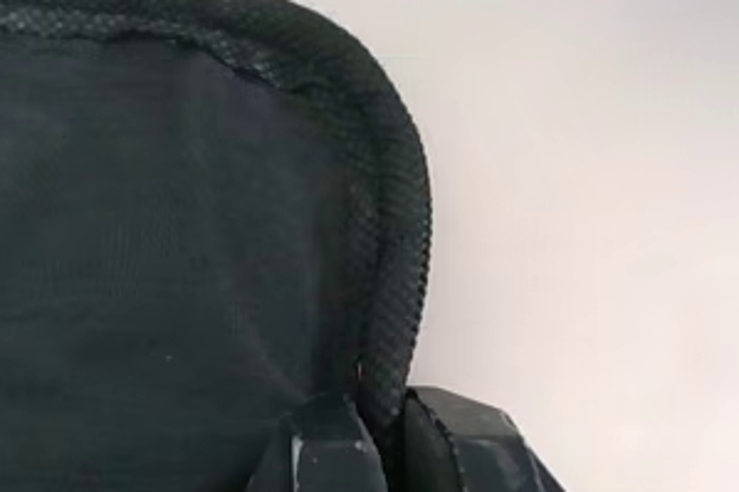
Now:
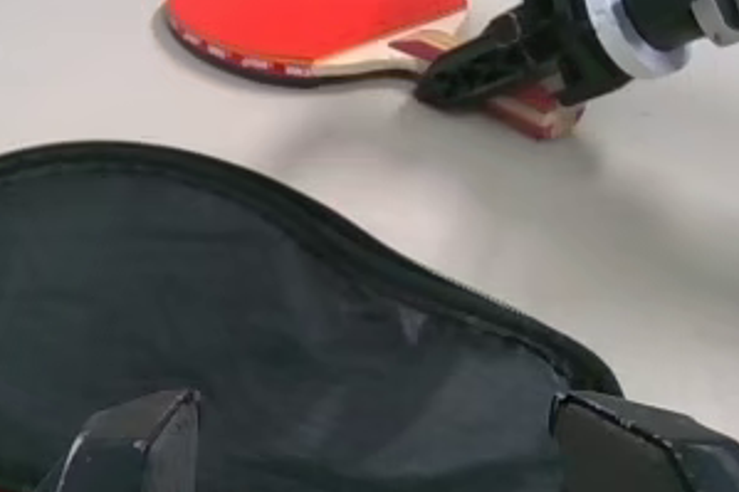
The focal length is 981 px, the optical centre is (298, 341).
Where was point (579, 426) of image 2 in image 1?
on the gripper
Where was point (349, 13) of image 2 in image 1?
out of view
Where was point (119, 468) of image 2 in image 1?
on the gripper
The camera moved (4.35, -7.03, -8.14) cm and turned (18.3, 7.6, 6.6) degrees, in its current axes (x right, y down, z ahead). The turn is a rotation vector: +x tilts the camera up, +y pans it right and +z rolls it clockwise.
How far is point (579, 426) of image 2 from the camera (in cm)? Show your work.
Match in image 1: it moves with the camera, so can't triangulate
Estimated depth ≈ 10.0 cm
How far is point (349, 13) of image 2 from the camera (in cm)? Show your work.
Match in image 1: out of view, so can't triangulate
Estimated depth ≈ 50.4 cm
